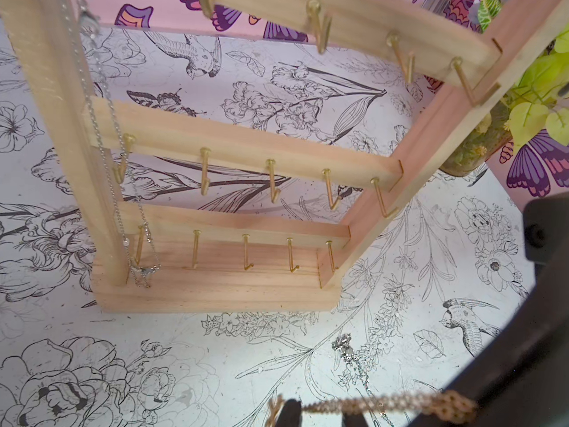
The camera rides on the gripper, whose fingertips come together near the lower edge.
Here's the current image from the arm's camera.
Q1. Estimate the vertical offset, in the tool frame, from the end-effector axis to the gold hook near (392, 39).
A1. Go 4.2 inches up.

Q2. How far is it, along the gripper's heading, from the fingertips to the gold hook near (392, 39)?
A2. Approximately 4.2 inches.

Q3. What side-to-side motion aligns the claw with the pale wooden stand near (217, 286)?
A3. Roughly 4.2 inches to the left.

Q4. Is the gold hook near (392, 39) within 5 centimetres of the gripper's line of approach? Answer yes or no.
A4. no

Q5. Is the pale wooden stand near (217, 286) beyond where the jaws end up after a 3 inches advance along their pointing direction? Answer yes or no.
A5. yes

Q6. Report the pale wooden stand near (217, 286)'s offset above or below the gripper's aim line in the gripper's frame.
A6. You'd move 3.3 inches down.

